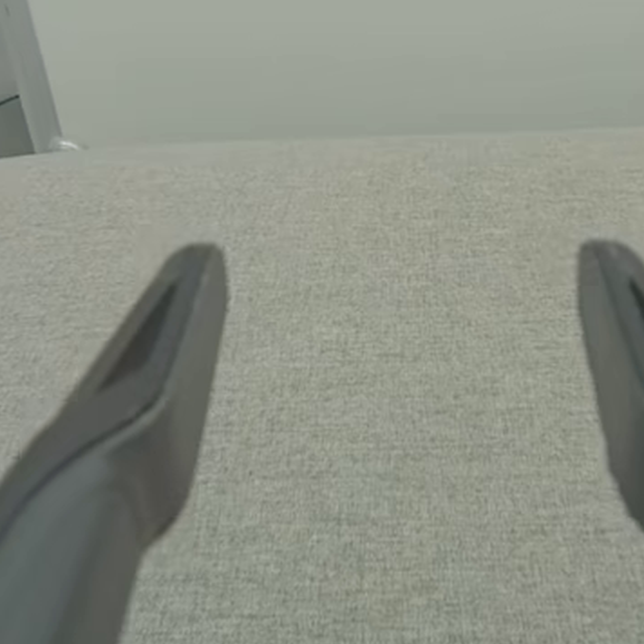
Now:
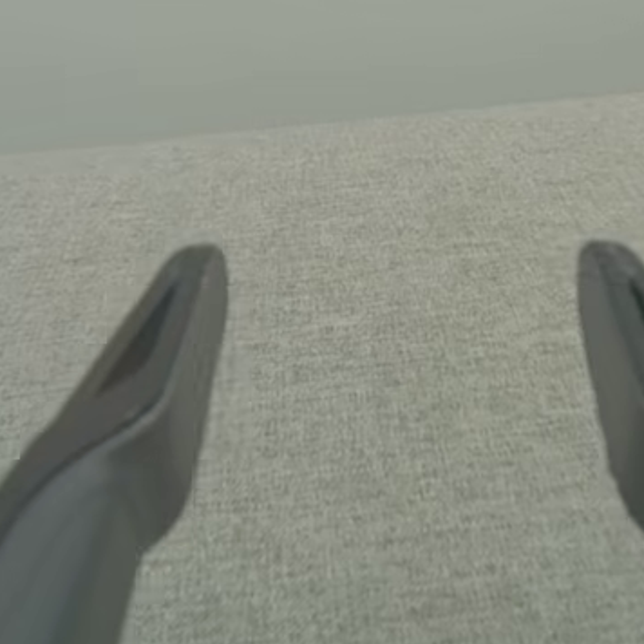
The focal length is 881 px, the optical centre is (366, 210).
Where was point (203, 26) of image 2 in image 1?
[380, 62]
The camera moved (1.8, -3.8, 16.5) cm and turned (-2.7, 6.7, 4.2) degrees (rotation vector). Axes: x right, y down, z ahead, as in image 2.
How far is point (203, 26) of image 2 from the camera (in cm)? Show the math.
Same point in image 1: (380, 62)
Lens distortion: small
Without the rotation = (380, 62) rotated by (2.7, -6.7, -4.2) degrees = (264, 21)
Disparity in x = 264 − 203 = 61 px
Pixels from centre = 264 − 366 = -102 px
Depth = (focal length × move right − pixels from centre × move ahead) ÷ disparity = (881 × 1.8 − (-102) × 16.5) ÷ 61 = (1585.8 − (-1683)) ÷ 61 = 3268.8 ÷ 61 = 53.6 cm
